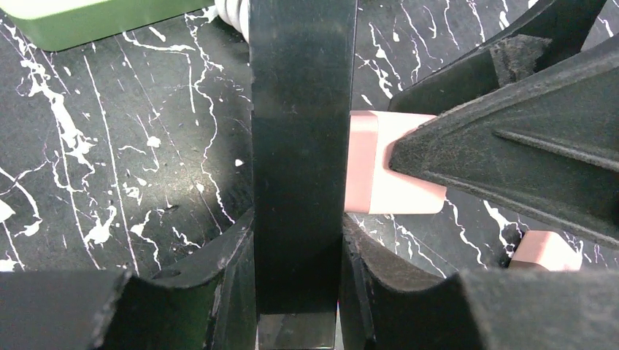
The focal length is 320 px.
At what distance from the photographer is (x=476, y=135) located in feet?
0.352

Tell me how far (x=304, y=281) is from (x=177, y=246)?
0.310 ft

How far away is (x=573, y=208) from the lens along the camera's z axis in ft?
0.344

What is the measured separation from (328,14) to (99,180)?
14.8 cm

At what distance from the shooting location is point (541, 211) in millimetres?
105

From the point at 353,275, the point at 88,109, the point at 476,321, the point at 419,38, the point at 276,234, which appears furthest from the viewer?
the point at 419,38

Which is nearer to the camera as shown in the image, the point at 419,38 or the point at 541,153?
the point at 541,153

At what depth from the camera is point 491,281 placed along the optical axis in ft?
0.109

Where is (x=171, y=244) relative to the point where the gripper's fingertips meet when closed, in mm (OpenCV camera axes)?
(-71, 20, 26)

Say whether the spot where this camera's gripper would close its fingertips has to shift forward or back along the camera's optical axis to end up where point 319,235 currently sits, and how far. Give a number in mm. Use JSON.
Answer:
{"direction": "back", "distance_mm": 40}

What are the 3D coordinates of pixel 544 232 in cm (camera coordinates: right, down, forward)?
(19.0, 4.3, 24.6)

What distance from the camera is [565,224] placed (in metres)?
0.102

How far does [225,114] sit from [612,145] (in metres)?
0.174

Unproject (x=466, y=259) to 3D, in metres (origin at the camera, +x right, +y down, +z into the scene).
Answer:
(0.125, 0.062, 0.241)

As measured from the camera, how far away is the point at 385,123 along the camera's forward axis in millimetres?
119

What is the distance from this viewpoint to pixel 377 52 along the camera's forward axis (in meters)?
0.233

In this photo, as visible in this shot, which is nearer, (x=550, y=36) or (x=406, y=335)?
(x=406, y=335)

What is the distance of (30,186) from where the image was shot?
157 millimetres

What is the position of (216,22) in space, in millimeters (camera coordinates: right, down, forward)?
(-55, -97, 196)

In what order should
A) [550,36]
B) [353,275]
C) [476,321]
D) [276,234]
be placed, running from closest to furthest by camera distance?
[476,321], [353,275], [276,234], [550,36]

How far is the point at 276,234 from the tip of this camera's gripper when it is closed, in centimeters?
4.2

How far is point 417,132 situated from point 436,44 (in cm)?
17.9

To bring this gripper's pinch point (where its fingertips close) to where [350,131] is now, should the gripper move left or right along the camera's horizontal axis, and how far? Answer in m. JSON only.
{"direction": "right", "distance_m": 0.020}

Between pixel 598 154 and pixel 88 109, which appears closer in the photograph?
pixel 598 154

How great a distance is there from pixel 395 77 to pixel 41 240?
0.241 meters

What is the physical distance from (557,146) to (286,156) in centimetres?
8.6

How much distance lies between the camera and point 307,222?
10.7 centimetres
